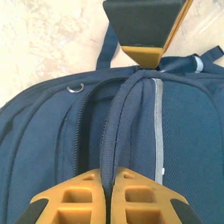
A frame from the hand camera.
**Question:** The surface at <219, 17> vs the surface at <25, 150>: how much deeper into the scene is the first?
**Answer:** 32 centimetres

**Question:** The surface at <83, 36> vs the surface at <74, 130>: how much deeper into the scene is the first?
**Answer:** 18 centimetres

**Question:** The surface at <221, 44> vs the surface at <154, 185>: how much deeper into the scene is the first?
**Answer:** 35 centimetres

